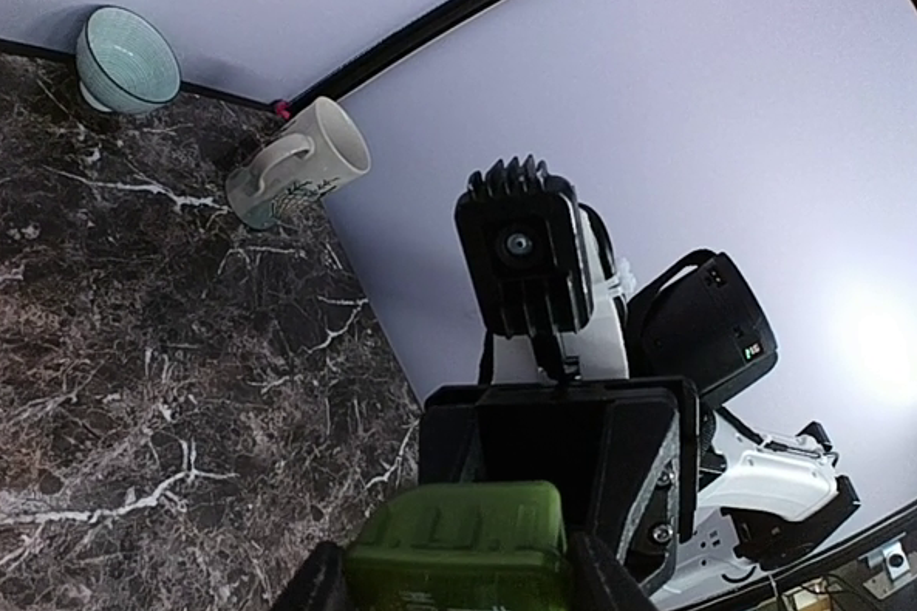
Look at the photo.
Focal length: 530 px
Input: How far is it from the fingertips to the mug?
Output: approx. 17.4 in
